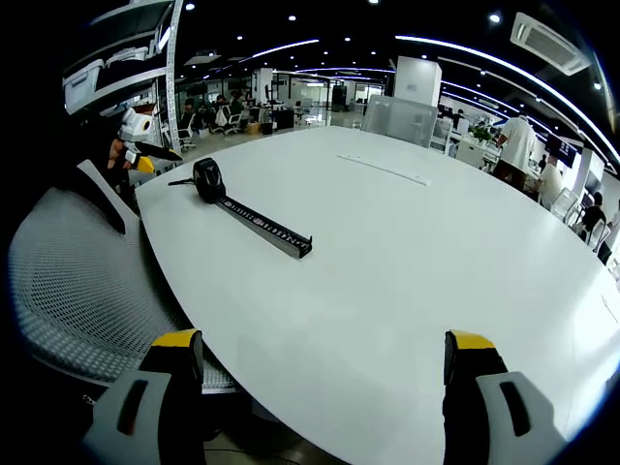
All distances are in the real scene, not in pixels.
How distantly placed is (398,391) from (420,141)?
122.5 cm

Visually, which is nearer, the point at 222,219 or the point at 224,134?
the point at 222,219

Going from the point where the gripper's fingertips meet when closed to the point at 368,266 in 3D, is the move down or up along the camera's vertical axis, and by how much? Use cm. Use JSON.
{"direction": "up", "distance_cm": 2.3}

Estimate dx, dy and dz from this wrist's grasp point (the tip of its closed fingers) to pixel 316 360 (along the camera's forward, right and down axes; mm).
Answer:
(44, -6, 54)

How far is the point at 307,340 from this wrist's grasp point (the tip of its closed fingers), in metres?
0.07

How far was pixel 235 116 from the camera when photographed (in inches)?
165.06

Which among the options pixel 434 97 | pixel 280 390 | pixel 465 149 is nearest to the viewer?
pixel 280 390

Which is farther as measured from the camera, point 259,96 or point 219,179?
point 259,96

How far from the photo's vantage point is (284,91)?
512.6 cm

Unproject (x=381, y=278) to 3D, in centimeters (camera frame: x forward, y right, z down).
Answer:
(25.2, 8.1, 5.2)

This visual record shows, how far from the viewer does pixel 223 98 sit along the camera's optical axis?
437.1cm

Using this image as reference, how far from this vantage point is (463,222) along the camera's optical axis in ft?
1.23

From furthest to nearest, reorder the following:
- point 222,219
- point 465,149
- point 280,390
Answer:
point 465,149 > point 222,219 > point 280,390

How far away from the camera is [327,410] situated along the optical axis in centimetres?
13.1

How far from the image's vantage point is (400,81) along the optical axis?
3.73 metres

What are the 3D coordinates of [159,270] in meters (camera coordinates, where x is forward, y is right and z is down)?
(0.255, -0.254, 0.052)

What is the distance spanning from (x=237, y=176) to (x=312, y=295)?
0.40 metres

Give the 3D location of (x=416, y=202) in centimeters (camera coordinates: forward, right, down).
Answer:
(42.2, 22.1, -7.9)

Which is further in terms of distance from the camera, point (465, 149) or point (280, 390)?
point (465, 149)

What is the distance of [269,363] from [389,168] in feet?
2.00

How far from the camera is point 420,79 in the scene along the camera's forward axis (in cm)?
348.8

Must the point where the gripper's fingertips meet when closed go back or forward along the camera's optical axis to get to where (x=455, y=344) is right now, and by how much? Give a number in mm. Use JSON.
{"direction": "back", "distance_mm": 43}

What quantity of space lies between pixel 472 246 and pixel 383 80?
22.274 feet

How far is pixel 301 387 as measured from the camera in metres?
0.15

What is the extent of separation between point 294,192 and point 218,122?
5.13 m

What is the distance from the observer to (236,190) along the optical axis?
42.8 cm

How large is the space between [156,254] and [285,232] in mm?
225
